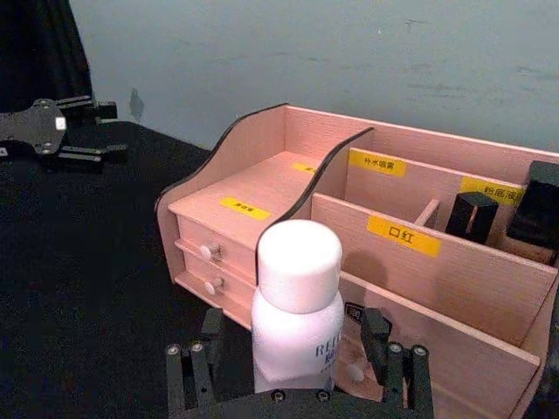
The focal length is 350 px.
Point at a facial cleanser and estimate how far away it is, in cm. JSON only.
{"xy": [296, 323], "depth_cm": 14.3}
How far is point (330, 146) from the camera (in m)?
0.372
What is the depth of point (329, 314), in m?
0.147
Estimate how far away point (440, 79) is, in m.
0.351
